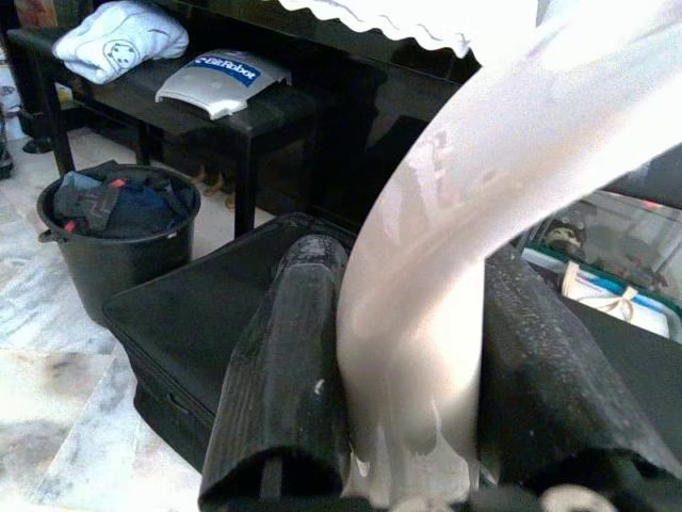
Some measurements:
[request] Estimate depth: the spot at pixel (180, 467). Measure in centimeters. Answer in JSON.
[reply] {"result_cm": 73.6}
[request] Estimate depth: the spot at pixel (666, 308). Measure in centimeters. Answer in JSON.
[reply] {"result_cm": 96.1}
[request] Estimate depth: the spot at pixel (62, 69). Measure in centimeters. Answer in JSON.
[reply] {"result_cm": 97.4}
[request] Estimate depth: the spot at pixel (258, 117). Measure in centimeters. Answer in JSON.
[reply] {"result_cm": 82.0}
